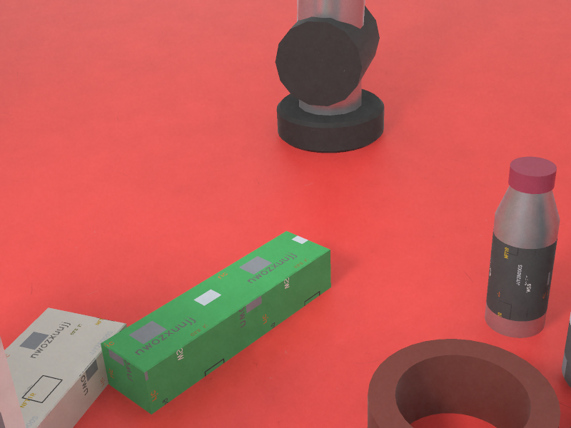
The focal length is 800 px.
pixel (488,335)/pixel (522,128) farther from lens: pixel (522,128)
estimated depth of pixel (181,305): 0.56 m
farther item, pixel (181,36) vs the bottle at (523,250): pixel (181,36)
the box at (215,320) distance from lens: 0.55 m
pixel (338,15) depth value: 0.81 m
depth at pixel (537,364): 0.55 m
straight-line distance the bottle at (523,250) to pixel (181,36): 0.84 m
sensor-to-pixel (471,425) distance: 0.50 m
